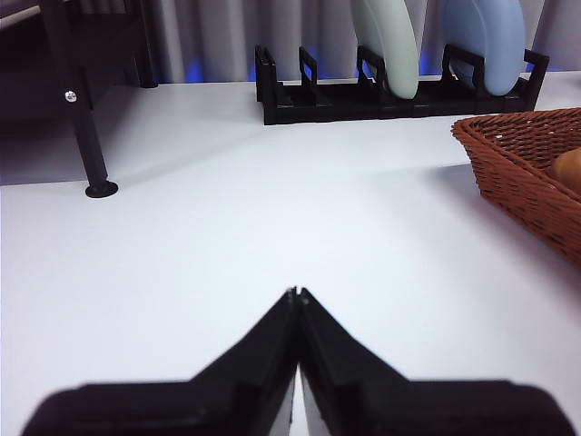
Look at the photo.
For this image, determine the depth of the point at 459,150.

about 19.7 in

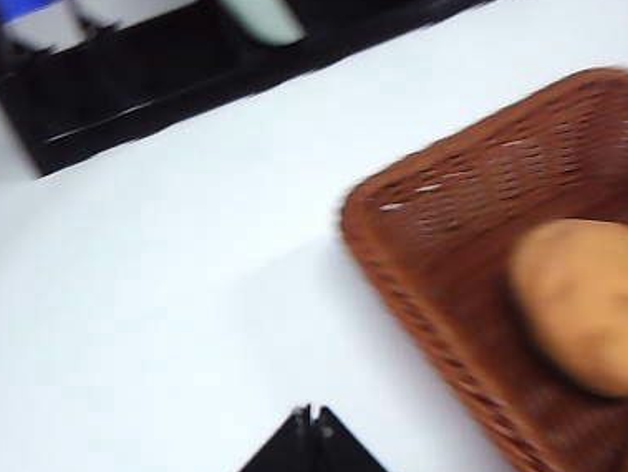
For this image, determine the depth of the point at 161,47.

about 23.7 in

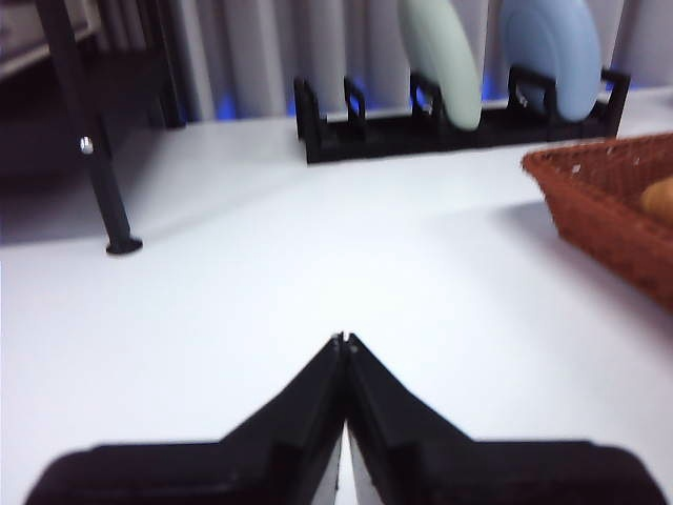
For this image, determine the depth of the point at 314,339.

about 11.9 in

